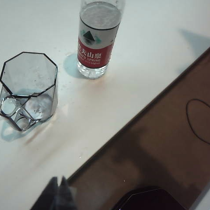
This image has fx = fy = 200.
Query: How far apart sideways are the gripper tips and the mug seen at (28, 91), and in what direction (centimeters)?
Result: 8.8 centimeters left, approximately.
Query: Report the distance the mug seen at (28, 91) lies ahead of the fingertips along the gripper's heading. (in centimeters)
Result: I'd say 28.0 centimeters.
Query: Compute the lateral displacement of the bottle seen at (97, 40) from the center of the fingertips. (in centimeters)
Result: Something like 3.8 centimeters right.
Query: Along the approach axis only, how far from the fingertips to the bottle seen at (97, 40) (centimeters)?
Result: Around 26.7 centimeters forward.
